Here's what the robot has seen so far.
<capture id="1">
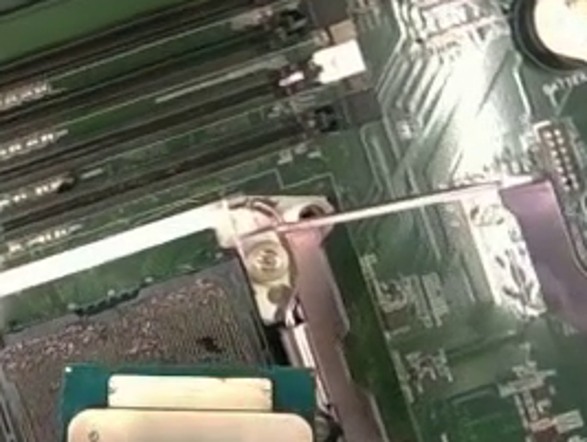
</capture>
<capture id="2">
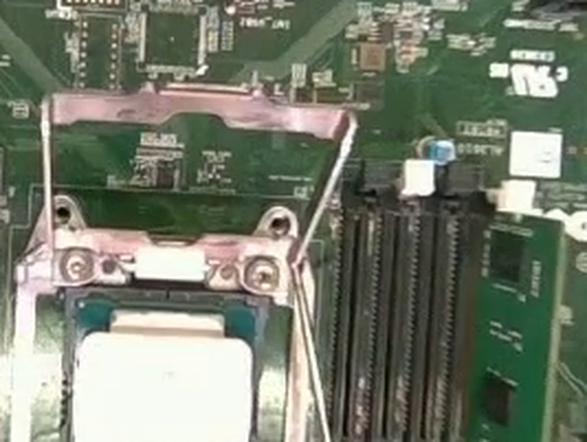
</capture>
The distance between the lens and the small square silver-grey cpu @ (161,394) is 21.7 centimeters.
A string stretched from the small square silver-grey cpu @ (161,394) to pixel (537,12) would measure 13.7 centimeters.
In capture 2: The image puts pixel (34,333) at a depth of 21.5 centimeters.
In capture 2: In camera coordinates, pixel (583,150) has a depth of 24.3 centimeters.
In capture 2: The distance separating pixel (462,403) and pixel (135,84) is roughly 11.6 centimeters.
